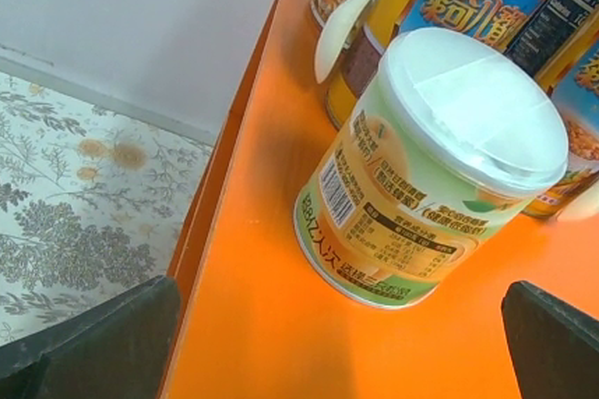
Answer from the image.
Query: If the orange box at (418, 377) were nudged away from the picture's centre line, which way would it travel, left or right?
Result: right
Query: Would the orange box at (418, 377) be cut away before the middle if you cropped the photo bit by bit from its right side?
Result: yes
